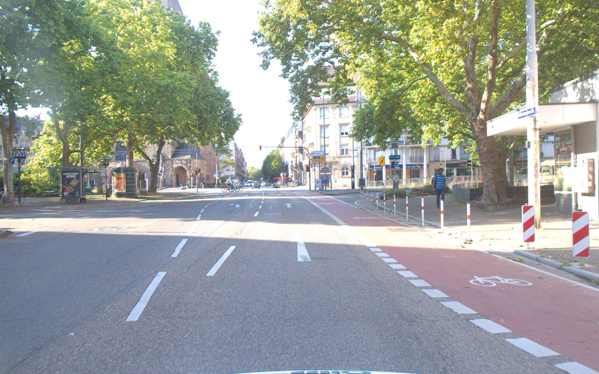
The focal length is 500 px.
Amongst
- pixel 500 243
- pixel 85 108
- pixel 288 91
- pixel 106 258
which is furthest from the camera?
pixel 85 108

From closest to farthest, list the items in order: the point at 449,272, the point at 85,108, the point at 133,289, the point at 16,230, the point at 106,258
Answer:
the point at 133,289
the point at 449,272
the point at 106,258
the point at 16,230
the point at 85,108

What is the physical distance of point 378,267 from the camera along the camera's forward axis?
28.6 ft

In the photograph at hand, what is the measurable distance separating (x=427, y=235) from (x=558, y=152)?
25.6 feet

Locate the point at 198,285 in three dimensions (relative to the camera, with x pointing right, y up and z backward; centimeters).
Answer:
(-149, -136, -711)

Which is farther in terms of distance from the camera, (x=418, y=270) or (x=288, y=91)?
(x=288, y=91)

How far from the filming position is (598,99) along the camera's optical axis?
15.3m

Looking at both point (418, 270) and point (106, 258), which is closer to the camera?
point (418, 270)

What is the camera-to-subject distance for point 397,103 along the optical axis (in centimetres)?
2784

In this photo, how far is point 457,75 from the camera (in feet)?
97.0

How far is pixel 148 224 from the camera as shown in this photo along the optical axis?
54.9 ft

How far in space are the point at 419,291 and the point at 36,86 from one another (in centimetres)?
2756

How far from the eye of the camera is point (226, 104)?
6433 cm

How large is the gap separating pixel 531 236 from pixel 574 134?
20.3 feet

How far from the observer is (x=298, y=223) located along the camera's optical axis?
17.2m

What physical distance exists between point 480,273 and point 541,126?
36.4 feet

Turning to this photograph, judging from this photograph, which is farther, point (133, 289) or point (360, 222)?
point (360, 222)

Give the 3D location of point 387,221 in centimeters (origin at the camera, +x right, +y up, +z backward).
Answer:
(299, -128, -1816)

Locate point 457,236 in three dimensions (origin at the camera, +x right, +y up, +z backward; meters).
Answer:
(4.04, -1.33, -13.32)

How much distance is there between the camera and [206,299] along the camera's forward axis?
634 centimetres

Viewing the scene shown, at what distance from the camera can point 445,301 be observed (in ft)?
20.5

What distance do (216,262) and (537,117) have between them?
11417 millimetres

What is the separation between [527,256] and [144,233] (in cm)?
977
